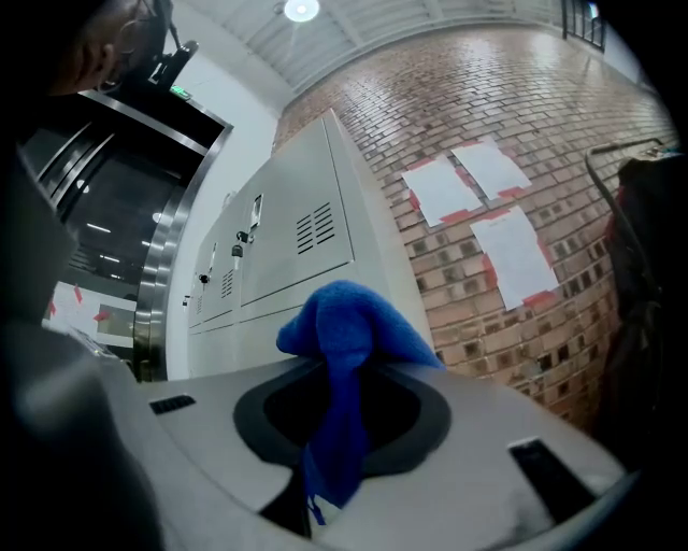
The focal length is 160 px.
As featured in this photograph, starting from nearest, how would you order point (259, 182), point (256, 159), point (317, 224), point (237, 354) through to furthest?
1. point (317, 224)
2. point (237, 354)
3. point (259, 182)
4. point (256, 159)

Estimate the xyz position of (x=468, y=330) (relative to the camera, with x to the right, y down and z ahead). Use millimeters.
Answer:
(371, 173, 409)

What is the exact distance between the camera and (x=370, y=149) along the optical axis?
0.769m

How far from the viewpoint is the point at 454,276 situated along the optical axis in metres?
0.465

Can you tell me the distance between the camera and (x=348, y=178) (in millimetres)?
211

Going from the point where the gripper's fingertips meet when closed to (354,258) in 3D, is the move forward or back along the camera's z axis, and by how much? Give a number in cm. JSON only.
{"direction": "forward", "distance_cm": 7.0}

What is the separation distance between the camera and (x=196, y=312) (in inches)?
19.11

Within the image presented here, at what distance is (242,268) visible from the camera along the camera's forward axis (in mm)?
315

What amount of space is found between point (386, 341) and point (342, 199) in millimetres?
184

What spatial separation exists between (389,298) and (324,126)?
0.403 meters

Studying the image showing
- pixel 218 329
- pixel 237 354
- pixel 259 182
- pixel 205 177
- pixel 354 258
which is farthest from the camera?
pixel 205 177

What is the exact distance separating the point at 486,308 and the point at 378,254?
0.471 meters

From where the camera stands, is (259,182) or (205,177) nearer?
(259,182)

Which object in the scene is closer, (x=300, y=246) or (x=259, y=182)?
(x=300, y=246)

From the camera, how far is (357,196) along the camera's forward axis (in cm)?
19.4

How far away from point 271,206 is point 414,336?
348 mm

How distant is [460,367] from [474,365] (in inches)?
1.71

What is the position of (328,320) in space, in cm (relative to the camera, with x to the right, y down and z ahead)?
(-1.0, 2.7, 9.0)

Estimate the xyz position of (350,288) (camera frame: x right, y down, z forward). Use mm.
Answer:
(3, 9, 95)

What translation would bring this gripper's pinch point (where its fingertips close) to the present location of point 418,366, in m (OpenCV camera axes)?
(0.049, 0.000, -0.026)

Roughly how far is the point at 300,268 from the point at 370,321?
150 mm

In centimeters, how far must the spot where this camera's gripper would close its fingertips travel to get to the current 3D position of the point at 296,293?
12.2

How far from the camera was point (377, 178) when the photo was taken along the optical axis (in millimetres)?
699

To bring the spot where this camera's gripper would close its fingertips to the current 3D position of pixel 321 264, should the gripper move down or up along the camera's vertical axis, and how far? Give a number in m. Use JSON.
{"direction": "up", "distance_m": 0.065}

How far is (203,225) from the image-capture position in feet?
2.540

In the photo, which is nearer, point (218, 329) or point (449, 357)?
point (218, 329)

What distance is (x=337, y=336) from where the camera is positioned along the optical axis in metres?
0.089
